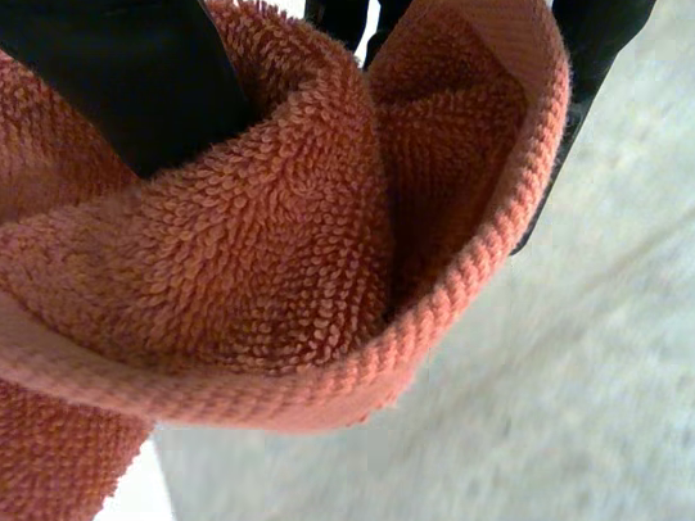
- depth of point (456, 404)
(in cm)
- 63.4cm
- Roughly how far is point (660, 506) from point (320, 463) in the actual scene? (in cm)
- 37.5cm
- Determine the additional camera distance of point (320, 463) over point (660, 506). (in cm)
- 12.0cm
